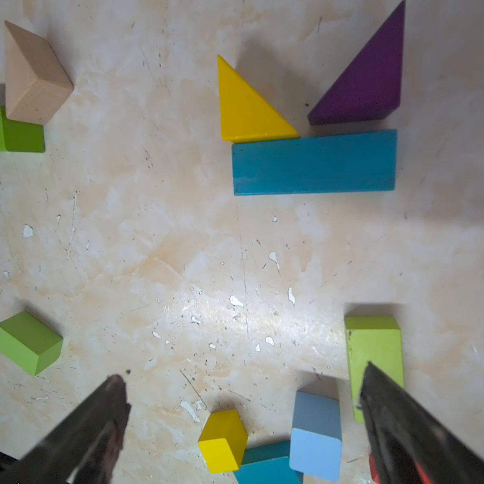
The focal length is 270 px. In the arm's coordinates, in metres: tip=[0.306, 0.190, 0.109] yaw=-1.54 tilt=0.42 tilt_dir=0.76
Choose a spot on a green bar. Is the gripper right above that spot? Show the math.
Green bar: at (374, 348)
Going straight down, the gripper lands at: (288, 292)
Offset right in the image ≈ 0.054 m
Offset up in the image ≈ -0.023 m
Image right, in the arm's axes = (cos(yaw), sin(yaw)) = (cos(-1.54), sin(-1.54)) = (0.031, -1.000)
Image up, in the arm's axes = (-sin(yaw), cos(yaw)) = (1.000, 0.031)
Move = offset right * image right + offset up * image up = 0.054 * (0.031, -1.000) + (-0.023) * (1.000, 0.031) = (-0.021, -0.055) m
New position = tip + move = (0.306, 0.190) + (-0.021, -0.055) = (0.285, 0.135) m
Distance to move = sqrt((-0.021)^2 + (-0.055)^2) = 0.059 m
Lined up (within 0.02 m)? 0.059 >= 0.02, so no
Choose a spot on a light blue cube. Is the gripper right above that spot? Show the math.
Light blue cube: at (315, 435)
Going straight down, the gripper lands at: (288, 292)
Offset right in the image ≈ 0.023 m
Offset up in the image ≈ -0.075 m
Image right, in the arm's axes = (cos(yaw), sin(yaw)) = (cos(-1.54), sin(-1.54)) = (0.031, -1.000)
Image up, in the arm's axes = (-sin(yaw), cos(yaw)) = (1.000, 0.031)
Move = offset right * image right + offset up * image up = 0.023 * (0.031, -1.000) + (-0.075) * (1.000, 0.031) = (-0.074, -0.025) m
New position = tip + move = (0.306, 0.190) + (-0.074, -0.025) = (0.232, 0.165) m
Distance to move = sqrt((-0.074)^2 + (-0.025)^2) = 0.078 m
Lined up (within 0.02 m)? 0.078 >= 0.02, so no
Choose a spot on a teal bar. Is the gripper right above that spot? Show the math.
Teal bar: at (313, 164)
Going straight down, the gripper lands at: (288, 292)
Offset right in the image ≈ 0.015 m
Offset up in the image ≈ 0.078 m
Image right, in the arm's axes = (cos(yaw), sin(yaw)) = (cos(-1.54), sin(-1.54)) = (0.031, -1.000)
Image up, in the arm's axes = (-sin(yaw), cos(yaw)) = (1.000, 0.031)
Move = offset right * image right + offset up * image up = 0.015 * (0.031, -1.000) + 0.078 * (1.000, 0.031) = (0.078, -0.013) m
New position = tip + move = (0.306, 0.190) + (0.078, -0.013) = (0.384, 0.177) m
Distance to move = sqrt(0.078^2 + (-0.013)^2) = 0.079 m
Lined up (within 0.02 m)? 0.079 >= 0.02, so no
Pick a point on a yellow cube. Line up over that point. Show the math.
Yellow cube: at (223, 440)
Going straight down, the gripper lands at: (288, 292)
Offset right in the image ≈ -0.040 m
Offset up in the image ≈ -0.100 m
Image right, in the arm's axes = (cos(yaw), sin(yaw)) = (cos(-1.54), sin(-1.54)) = (0.031, -1.000)
Image up, in the arm's axes = (-sin(yaw), cos(yaw)) = (1.000, 0.031)
Move = offset right * image right + offset up * image up = -0.040 * (0.031, -1.000) + (-0.100) * (1.000, 0.031) = (-0.101, 0.037) m
New position = tip + move = (0.306, 0.190) + (-0.101, 0.037) = (0.205, 0.227) m
Distance to move = sqrt((-0.101)^2 + 0.037^2) = 0.108 m
Already lined up (within 0.02 m)? 0.108 >= 0.02, so no
